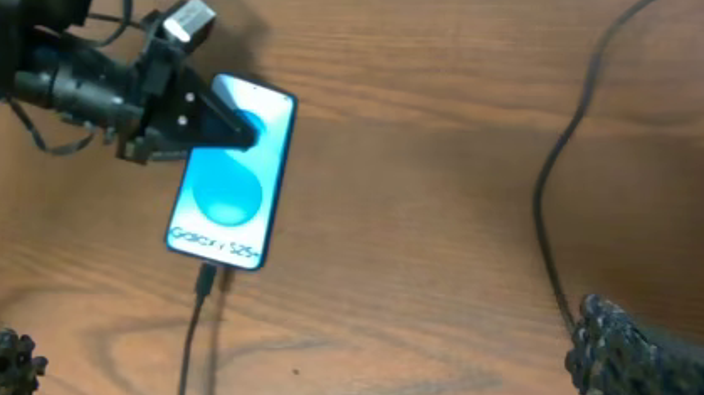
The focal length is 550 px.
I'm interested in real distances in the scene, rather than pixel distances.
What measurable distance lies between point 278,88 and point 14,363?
405mm

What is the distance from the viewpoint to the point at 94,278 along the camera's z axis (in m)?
0.436

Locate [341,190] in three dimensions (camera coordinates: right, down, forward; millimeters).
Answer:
(-9, -6, 432)

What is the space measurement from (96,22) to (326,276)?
40.0 centimetres

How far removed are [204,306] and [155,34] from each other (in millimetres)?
212

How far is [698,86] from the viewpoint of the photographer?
42.0 cm

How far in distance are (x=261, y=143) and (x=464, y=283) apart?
19.0 centimetres

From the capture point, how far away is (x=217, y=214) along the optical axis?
42.0 cm

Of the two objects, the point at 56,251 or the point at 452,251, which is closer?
the point at 452,251

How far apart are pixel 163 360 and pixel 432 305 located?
0.655 feet

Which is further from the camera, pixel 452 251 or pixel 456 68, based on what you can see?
pixel 456 68

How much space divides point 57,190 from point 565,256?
16.82 inches

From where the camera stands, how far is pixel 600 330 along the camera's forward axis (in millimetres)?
89

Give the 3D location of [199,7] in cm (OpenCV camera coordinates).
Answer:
(-12.2, -15.2, 41.6)

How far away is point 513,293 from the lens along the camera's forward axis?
14.98 inches

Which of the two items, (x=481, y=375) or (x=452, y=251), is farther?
(x=452, y=251)

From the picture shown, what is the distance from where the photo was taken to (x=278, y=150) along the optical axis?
0.446 meters

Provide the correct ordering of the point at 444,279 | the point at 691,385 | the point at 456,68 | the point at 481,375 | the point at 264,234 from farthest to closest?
the point at 456,68, the point at 264,234, the point at 444,279, the point at 481,375, the point at 691,385

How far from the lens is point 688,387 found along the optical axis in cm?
7.3

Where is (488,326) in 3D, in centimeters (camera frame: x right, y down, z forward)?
(8.7, 8.4, 37.4)

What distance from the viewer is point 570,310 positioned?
371 millimetres

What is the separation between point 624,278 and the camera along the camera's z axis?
1.226ft

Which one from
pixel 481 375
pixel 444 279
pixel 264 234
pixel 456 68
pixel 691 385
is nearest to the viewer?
pixel 691 385
